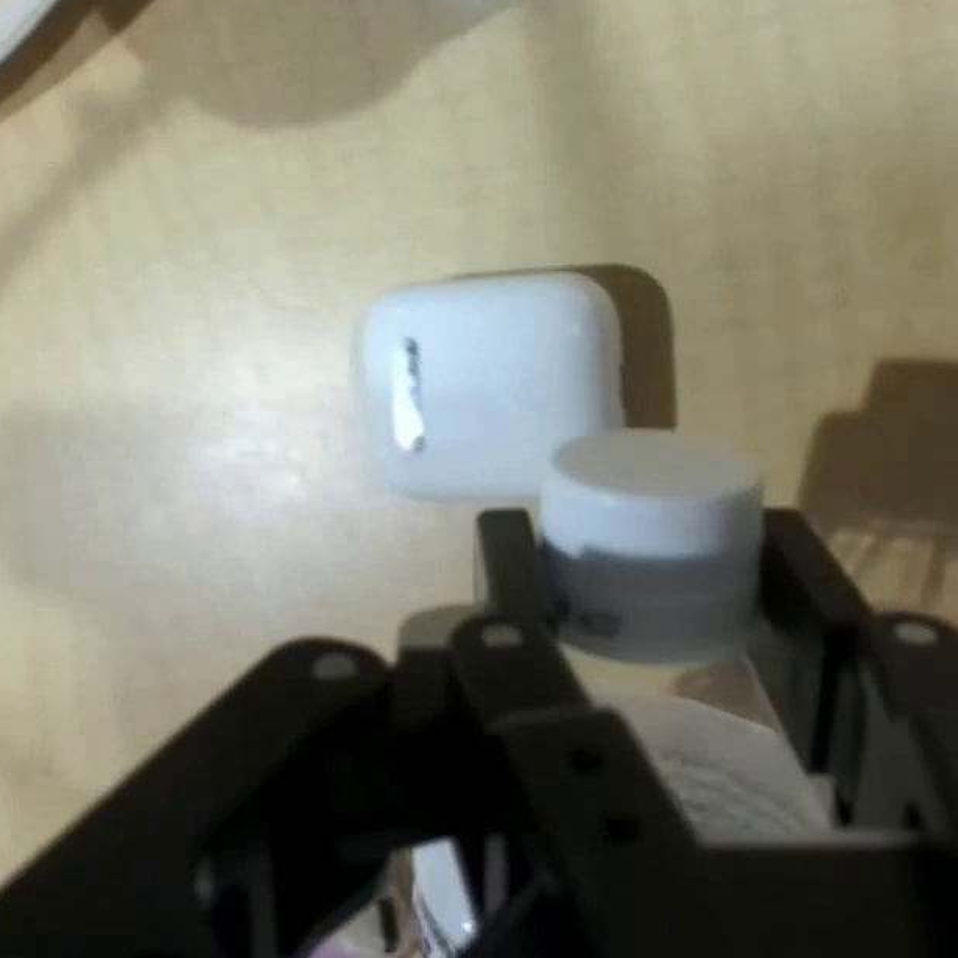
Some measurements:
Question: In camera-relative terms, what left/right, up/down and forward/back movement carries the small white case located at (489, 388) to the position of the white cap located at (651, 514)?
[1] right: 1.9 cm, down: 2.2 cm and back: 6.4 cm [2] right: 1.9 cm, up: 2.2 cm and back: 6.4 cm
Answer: 1

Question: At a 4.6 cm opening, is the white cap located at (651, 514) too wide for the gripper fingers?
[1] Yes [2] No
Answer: 2

